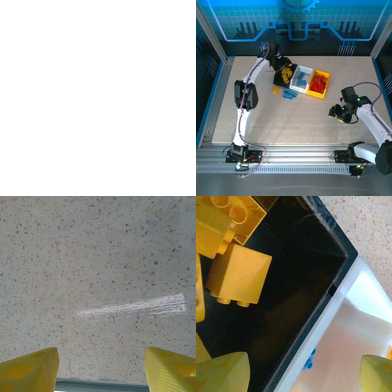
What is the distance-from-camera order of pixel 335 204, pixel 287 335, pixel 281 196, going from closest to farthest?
pixel 281 196, pixel 287 335, pixel 335 204

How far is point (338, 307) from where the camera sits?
16.1 cm

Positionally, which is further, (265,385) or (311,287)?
(311,287)

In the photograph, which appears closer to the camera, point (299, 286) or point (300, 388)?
point (299, 286)

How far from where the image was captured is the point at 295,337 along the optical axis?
0.149 metres

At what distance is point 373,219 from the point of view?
28.1cm

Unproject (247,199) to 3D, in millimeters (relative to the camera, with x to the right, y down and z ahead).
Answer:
(-32, -64, 150)

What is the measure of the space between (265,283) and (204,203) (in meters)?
0.086

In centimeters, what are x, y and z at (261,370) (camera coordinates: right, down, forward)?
(-2.2, 5.1, 15.2)

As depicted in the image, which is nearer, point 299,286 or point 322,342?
point 299,286

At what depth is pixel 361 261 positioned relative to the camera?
164 millimetres

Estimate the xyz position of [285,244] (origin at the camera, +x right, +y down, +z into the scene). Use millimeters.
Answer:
(-8, -45, 200)

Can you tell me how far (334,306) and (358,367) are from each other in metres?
0.110

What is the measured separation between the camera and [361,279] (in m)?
0.172

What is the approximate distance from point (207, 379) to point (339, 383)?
19.7 centimetres

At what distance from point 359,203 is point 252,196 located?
6.11 inches

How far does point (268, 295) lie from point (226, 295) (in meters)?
0.041

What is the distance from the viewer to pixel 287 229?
6.63 inches

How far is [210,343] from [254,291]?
65mm

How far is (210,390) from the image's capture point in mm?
64

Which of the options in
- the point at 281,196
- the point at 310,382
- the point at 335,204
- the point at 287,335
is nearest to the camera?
the point at 281,196

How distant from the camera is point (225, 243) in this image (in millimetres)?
148

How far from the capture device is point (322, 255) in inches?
6.63
